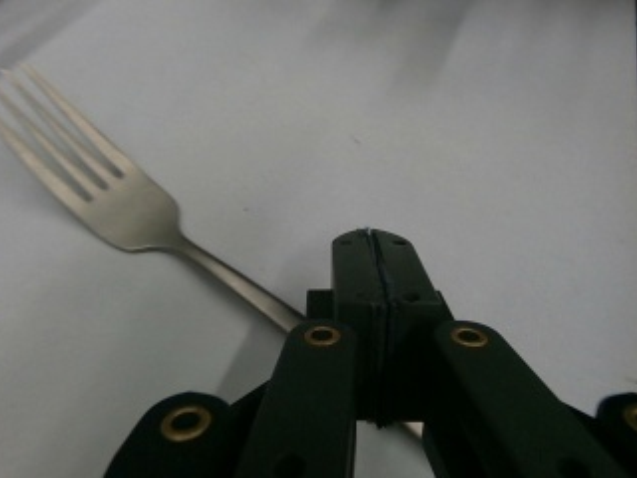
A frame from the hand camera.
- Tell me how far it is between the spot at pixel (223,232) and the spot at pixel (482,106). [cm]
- Close to 11.6 centimetres.
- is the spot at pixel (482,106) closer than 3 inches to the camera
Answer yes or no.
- no
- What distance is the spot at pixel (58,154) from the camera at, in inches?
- About 5.6 inches from the camera.
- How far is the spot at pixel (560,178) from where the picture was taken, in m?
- It's roughly 0.159 metres from the lens.
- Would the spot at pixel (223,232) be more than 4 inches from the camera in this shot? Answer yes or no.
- yes
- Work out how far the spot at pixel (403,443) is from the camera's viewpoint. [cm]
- That's 9.6 centimetres.
